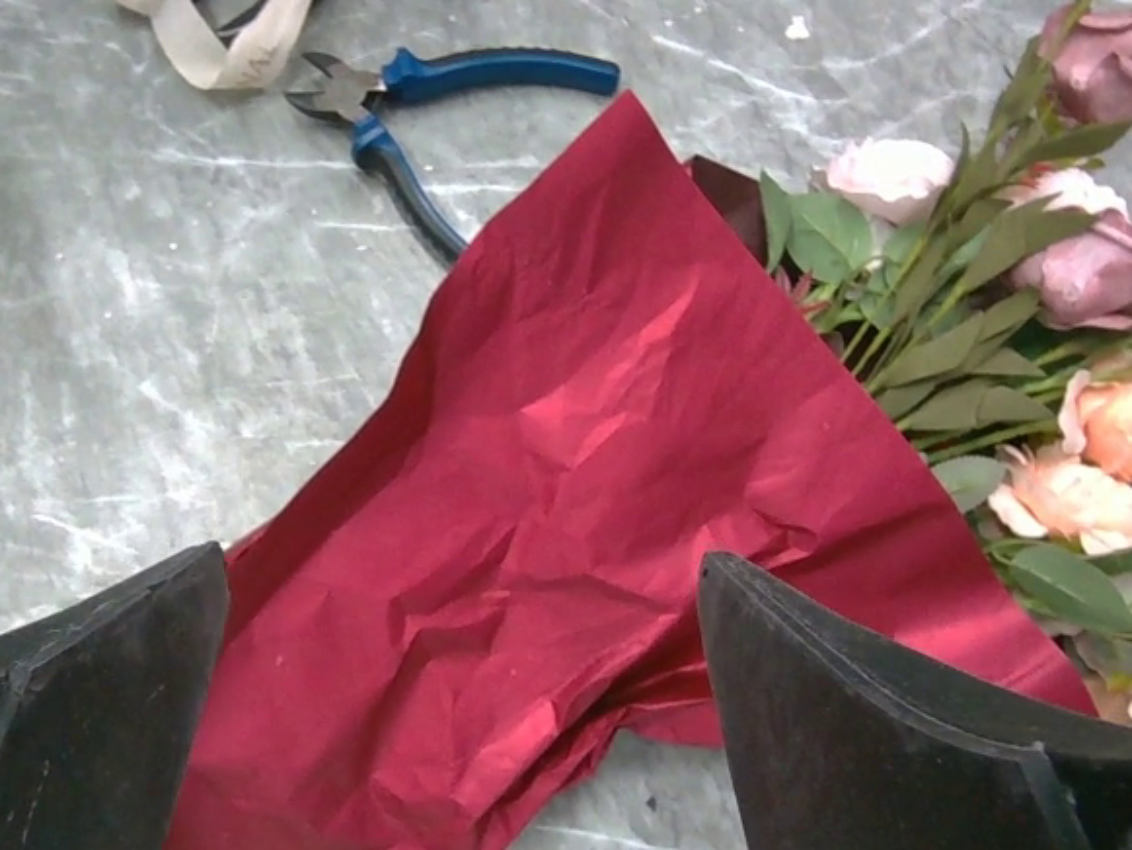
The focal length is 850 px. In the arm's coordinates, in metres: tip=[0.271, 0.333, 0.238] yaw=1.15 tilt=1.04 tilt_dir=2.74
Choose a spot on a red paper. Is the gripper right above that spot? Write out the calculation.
Red paper: at (626, 424)
Where the gripper would land: (489, 589)
Gap right in the image ≈ 0.048 m
Gap up in the image ≈ 0.055 m
Image right, in the arm's axes = (cos(yaw), sin(yaw)) = (cos(1.15), sin(1.15)) = (0.408, 0.913)
Image up, in the arm's axes = (-sin(yaw), cos(yaw)) = (-0.913, 0.408)
Move = gap right · image right + gap up · image up = 0.048 · (0.408, 0.913) + 0.055 · (-0.913, 0.408) = (-0.031, 0.066) m
Target = tip + move = (0.271, 0.333) + (-0.031, 0.066) = (0.240, 0.399) m
Length of the move = √((-0.031)² + 0.066²) = 0.073 m
Lined up (within 0.02 m)? 0.073 ≥ 0.02, so no
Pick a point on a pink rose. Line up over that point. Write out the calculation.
Pink rose: at (1107, 86)
Where the gripper would land: (489, 589)
Gap right in the image ≈ 0.239 m
Gap up in the image ≈ 0.191 m
Image right, in the arm's axes = (cos(yaw), sin(yaw)) = (cos(1.15), sin(1.15)) = (0.408, 0.913)
Image up, in the arm's axes = (-sin(yaw), cos(yaw)) = (-0.913, 0.408)
Move = gap right · image right + gap up · image up = 0.239 · (0.408, 0.913) + 0.191 · (-0.913, 0.408) = (-0.077, 0.296) m
Target = tip + move = (0.271, 0.333) + (-0.077, 0.296) = (0.194, 0.629) m
Length of the move = √((-0.077)² + 0.296²) = 0.306 m
Lined up to begin with (within 0.02 m)? 0.306 ≥ 0.02, so no
